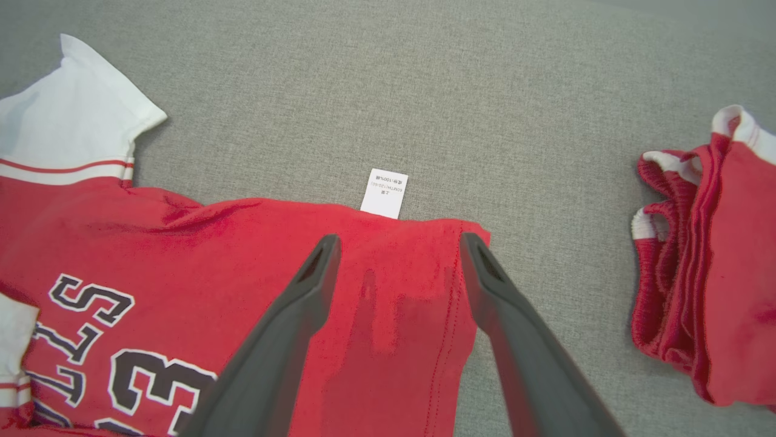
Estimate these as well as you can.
(1) I'm wondering whether the white care label at column 386, row 186 is less wide than 3.9 centimetres. Reply YES or NO.
Solution: YES
(2) How much distance separates the camera from the white care label at column 386, row 186? A rough figure will do. Write numbers in words.
Solution: twenty-one centimetres
